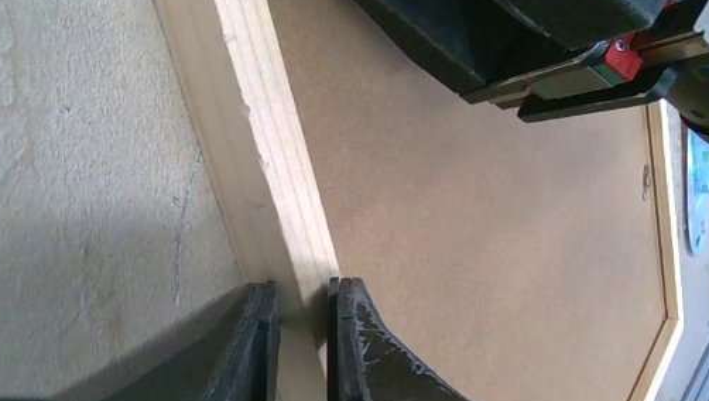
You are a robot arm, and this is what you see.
Point (575,28) is at a depth of 108 millimetres.
Of point (355,189) and point (163,50), the camera is farther from point (355,189).
From the camera, point (579,348) is more distant than point (113,88) by 200 millimetres.
Point (47,225) is at a depth of 115 millimetres.
